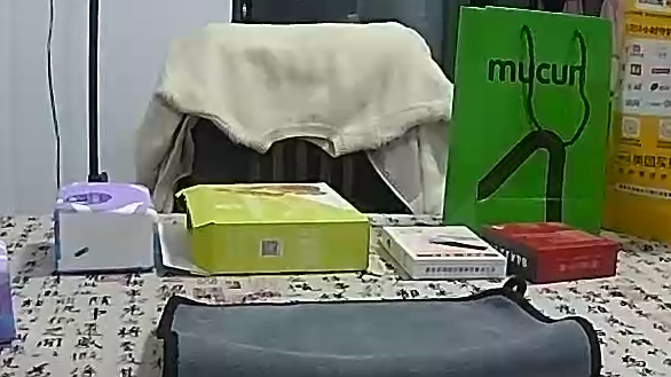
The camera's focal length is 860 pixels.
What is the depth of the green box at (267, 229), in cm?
81.8
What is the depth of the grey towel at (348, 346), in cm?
56.9
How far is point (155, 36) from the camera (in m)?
2.173
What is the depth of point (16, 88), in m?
1.999
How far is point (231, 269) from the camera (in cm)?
80.5
